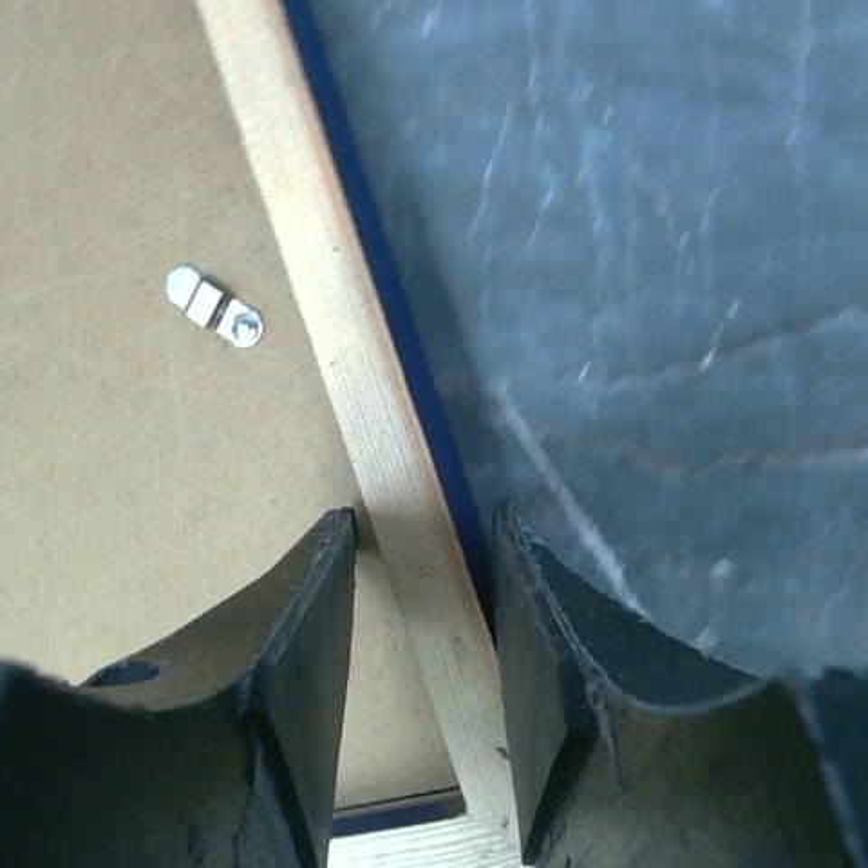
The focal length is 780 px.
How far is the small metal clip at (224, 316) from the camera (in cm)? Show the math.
True span ≈ 2.4 cm
Endpoints: (166, 277), (259, 340)
Span in pixels = √((259 − 166)² + (340 − 277)²) = 112 px
Distance from the camera = focal length × true span / span in pixels = 780 × 2.4 / 112 = 16.7 cm
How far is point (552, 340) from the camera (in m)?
0.149
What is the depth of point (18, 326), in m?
0.178
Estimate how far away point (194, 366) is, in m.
0.169
